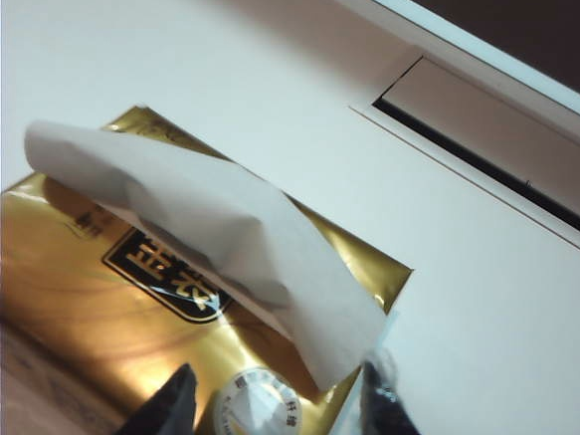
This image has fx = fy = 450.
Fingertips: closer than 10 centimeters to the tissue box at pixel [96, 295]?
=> Yes
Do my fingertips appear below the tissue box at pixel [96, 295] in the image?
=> Yes
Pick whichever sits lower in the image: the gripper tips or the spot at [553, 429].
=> The spot at [553, 429]
